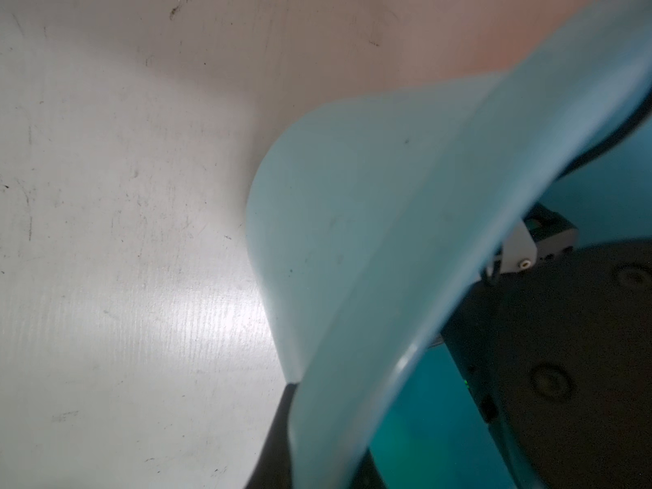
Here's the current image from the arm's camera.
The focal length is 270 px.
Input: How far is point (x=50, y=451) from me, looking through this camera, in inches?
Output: 8.6 inches
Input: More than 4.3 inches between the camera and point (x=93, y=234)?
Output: yes
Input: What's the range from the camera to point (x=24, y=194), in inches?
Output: 6.8 inches
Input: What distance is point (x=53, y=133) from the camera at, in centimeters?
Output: 17.1 centimeters
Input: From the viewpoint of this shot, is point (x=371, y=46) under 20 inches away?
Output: yes
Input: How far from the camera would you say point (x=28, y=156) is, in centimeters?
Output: 16.9 centimeters
